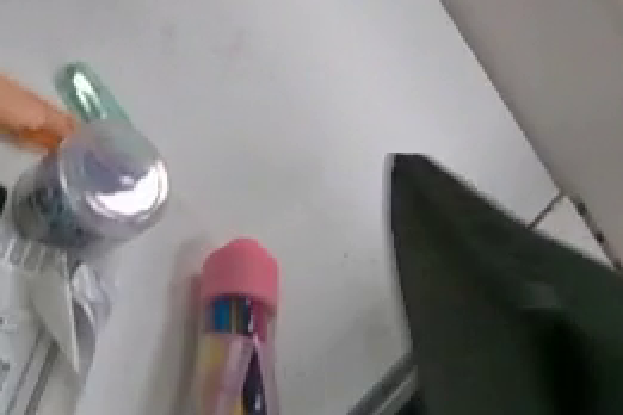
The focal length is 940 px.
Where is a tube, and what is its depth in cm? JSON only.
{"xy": [232, 366], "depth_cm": 44.7}
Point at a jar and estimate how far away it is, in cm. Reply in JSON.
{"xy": [89, 189], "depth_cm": 43.7}
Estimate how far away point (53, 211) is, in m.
0.440
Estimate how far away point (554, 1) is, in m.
0.811
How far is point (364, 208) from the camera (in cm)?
64.0
